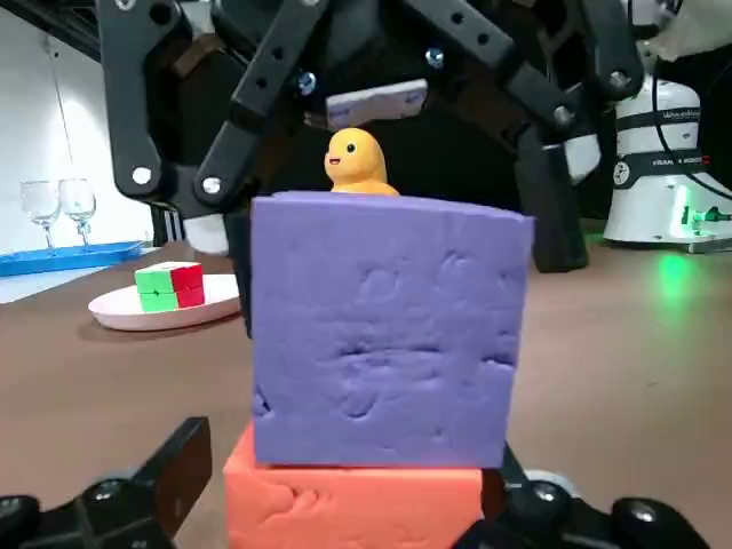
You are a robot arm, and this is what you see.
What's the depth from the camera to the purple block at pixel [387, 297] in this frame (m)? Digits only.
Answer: 0.095
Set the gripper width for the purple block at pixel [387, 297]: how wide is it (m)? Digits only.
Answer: 0.058
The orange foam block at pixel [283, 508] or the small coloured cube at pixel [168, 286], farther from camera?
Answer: small coloured cube
